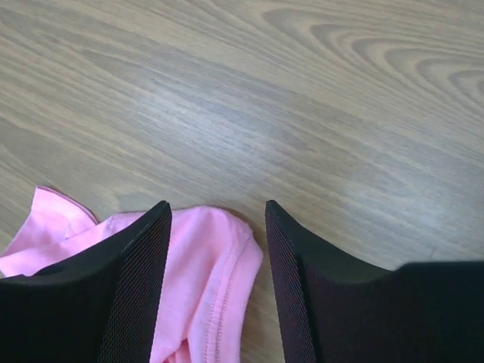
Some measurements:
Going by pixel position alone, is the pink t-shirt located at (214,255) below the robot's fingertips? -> Yes.
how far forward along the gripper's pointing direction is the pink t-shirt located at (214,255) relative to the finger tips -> I'd say 0.017 m.
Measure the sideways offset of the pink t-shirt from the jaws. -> That's 0.004 m to the left.
